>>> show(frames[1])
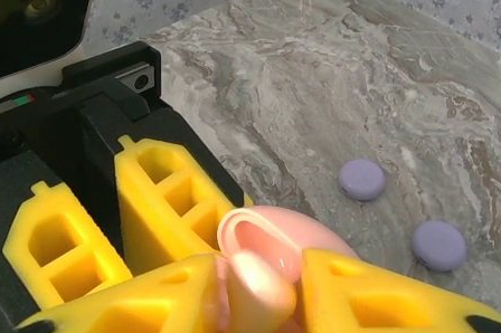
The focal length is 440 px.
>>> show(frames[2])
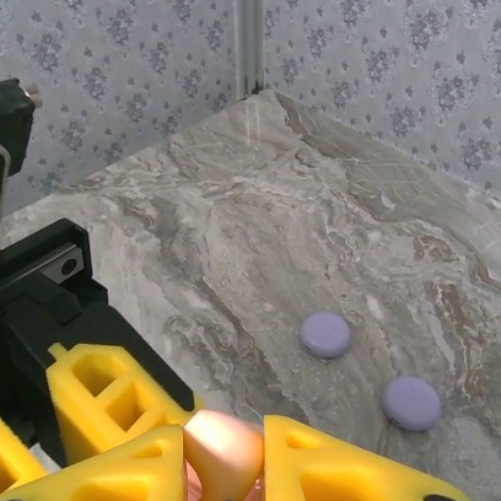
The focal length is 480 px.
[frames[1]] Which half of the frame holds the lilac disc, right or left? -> Right
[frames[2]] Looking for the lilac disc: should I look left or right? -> Right
